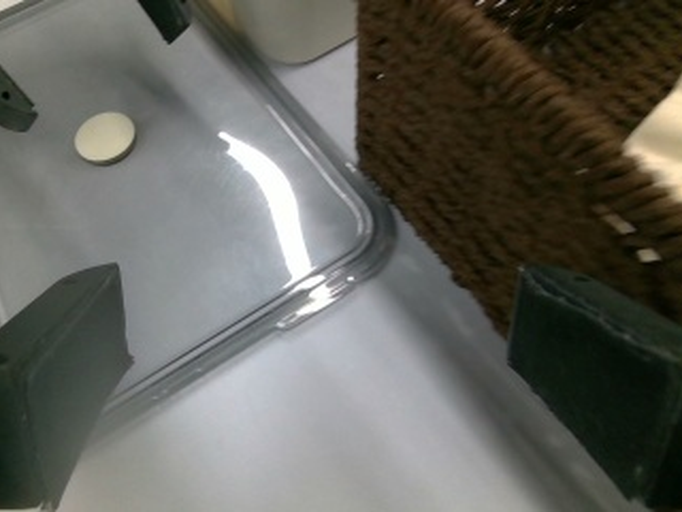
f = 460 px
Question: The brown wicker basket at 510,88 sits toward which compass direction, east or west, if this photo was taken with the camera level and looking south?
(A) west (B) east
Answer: (A) west

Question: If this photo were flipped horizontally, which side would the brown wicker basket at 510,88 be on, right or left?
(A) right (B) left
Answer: (B) left

